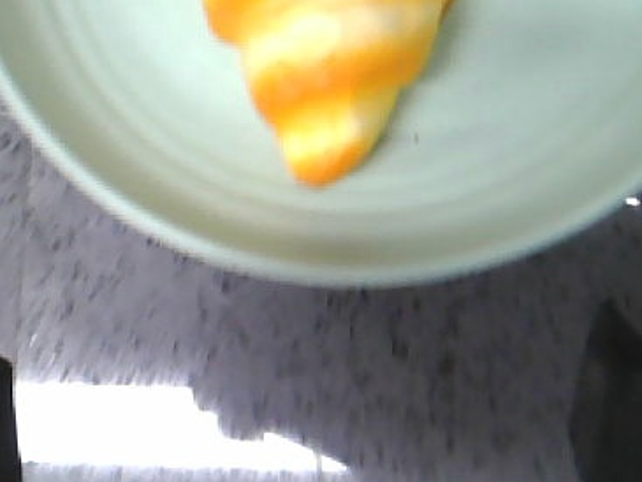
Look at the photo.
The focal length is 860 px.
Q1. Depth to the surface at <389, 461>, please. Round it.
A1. 22 cm

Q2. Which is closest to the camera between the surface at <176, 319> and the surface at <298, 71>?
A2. the surface at <298, 71>

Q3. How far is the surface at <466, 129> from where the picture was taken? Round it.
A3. 21 cm

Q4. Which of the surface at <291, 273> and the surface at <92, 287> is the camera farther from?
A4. the surface at <92, 287>

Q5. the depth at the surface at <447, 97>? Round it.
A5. 21 cm

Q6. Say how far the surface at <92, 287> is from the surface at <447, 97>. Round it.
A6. 10 cm

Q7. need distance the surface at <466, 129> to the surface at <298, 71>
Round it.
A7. 5 cm

